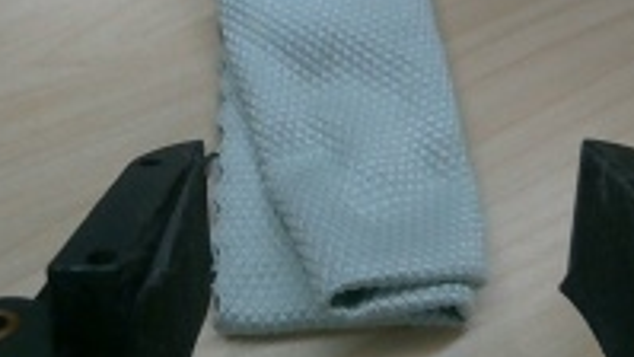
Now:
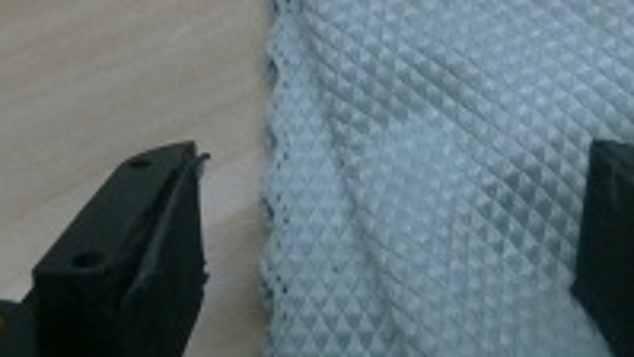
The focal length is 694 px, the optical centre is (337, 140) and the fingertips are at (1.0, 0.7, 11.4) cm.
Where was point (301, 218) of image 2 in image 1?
[237, 211]
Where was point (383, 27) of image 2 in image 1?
[289, 104]
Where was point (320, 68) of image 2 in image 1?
[252, 125]
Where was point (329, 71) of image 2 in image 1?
[258, 125]
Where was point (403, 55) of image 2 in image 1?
[301, 119]
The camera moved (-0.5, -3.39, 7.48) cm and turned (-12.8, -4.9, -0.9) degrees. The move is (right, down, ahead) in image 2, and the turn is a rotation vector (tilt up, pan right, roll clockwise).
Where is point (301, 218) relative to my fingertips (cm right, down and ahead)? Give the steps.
Same point in image 1: (237, 211)
Lens distortion: small
With the camera's turn undone = (237, 211) rotated by (12.8, 4.9, 0.9) degrees = (297, 54)
Parallax in y = 54 - 218 = -164 px
Pixels from centre = 54 - 140 = -86 px
Depth = (focal length * move down - pixels from centre * move ahead) / parallax = (694 * (-3.39) - (-86) * 7.48) / (-164) = (-2352.66 - (-643.28)) / (-164) = -1709.38 / (-164) = 10.4 cm
Right of the camera = (x - centre x) * depth / focal length = (301 - 337) * 10.4 / 694 = -0.5 cm
Down from the camera = (y - centre y) * depth / focal length = (218 - 140) * 10.4 / 694 = 1.2 cm
Offset = (right, down, depth) - fingertips = (-0.5, 1.2, 10.4) - (1.0, 0.7, 11.4) = (-1.5, 0.5, -1.0) cm
Is that point where the fingertips would close? yes
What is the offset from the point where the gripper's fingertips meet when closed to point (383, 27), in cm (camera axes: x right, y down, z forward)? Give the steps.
Same point in image 1: (289, 104)
Lens distortion: small
With the camera's turn undone = (289, 104) rotated by (12.8, 4.9, 0.9) degrees = (350, -56)
Parallax in y = -56 - 27 = -83 px
Pixels from centre = -56 - 140 = -196 px
Depth = (focal length * move down - pixels from centre * move ahead) / parallax = (694 * (-3.39) - (-196) * 7.48) / (-83) = (-2352.66 - (-1466.08)) / (-83) = -886.58 / (-83) = 10.7 cm
Right of the camera = (x - centre x) * depth / focal length = (383 - 337) * 10.7 / 694 = 0.7 cm
Down from the camera = (y - centre y) * depth / focal length = (27 - 140) * 10.7 / 694 = -1.7 cm
Offset = (right, down, depth) - fingertips = (0.7, -1.7, 10.7) - (1.0, 0.7, 11.4) = (-0.3, -2.4, -0.7) cm
Is that point where the fingertips would close? no
